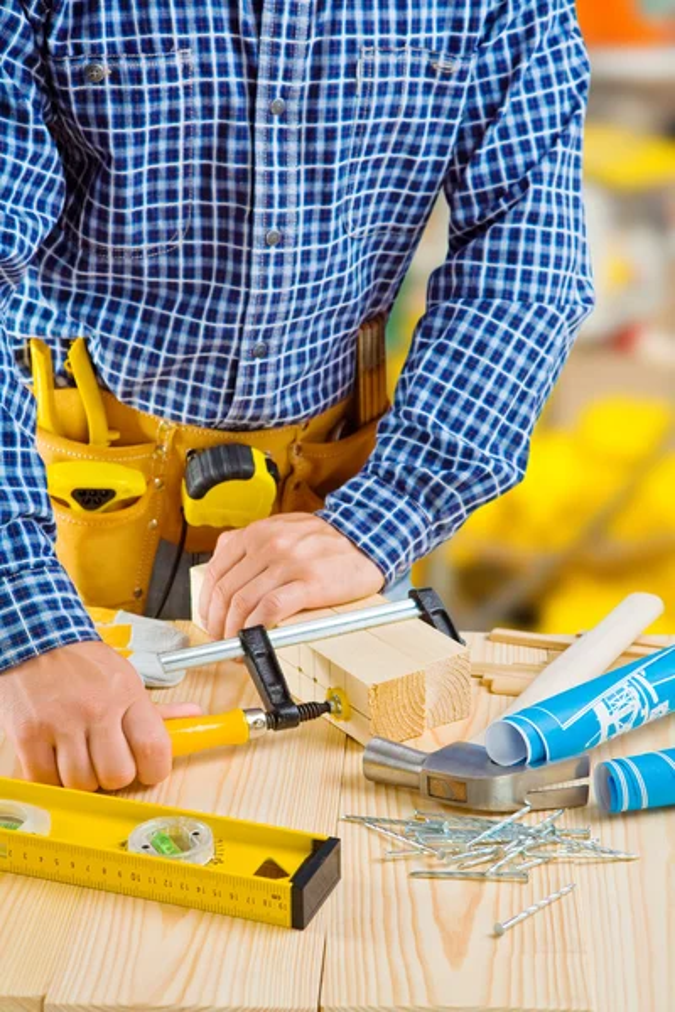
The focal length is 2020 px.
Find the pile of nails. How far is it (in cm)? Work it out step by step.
Position in the image: (485, 842)
Edges: (343, 818), (637, 855)
Apparent size = √((637 − 343)² + (855 − 818)²) = 296 px
Physical size ≈ 21.3 cm
Distance from the camera = focal length × physical size / apparent size = 2020 × 21.3 / 296 = 145.4 cm
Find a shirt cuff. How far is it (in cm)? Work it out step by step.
Position in the image: (380, 523)
Edges: (340, 489), (421, 557)
Apparent size = √((421 − 340)² + (557 − 489)²) = 106 px
Physical size ≈ 9.6 cm
Distance from the camera = focal length × physical size / apparent size = 2020 × 9.6 / 106 = 182.9 cm
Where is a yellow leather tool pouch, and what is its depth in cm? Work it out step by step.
Position in the image: (162, 462)
Edges: (58, 520), (375, 429)
Apparent size = √((375 − 58)² + (520 − 429)²) = 330 px
Physical size ≈ 31.9 cm
Distance from the camera = focal length × physical size / apparent size = 2020 × 31.9 / 330 = 195.3 cm
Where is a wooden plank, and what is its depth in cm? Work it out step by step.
Position in the image: (380, 673)
Edges: (194, 616), (468, 700)
Apparent size = √((468 − 194)² + (700 − 616)²) = 287 px
Physical size ≈ 22.6 cm
Distance from the camera = focal length × physical size / apparent size = 2020 × 22.6 / 287 = 159.1 cm
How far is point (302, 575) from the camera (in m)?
1.724
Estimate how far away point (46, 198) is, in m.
1.727
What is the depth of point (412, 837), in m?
1.462
